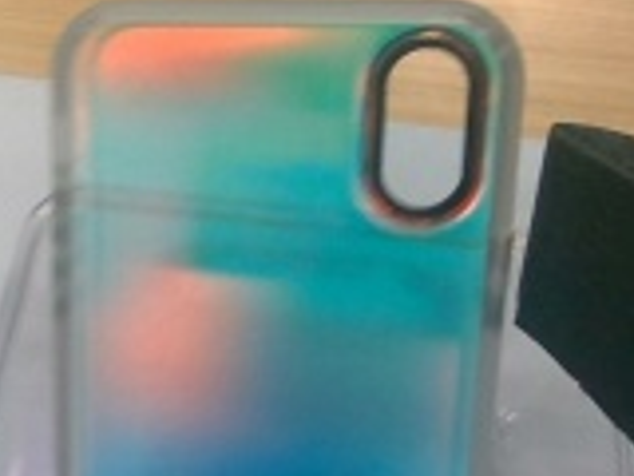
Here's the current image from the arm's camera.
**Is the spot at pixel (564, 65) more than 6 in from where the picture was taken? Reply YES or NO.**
YES

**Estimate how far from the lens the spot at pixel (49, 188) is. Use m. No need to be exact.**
Roughly 0.24 m from the viewpoint.

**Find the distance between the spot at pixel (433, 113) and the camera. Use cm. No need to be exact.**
27 cm.

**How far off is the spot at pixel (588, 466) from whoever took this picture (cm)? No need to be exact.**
21 cm, roughly.

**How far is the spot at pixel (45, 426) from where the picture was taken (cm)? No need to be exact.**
About 20 cm.

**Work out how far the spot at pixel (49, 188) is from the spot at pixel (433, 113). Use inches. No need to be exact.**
Roughly 5 in in a straight line.

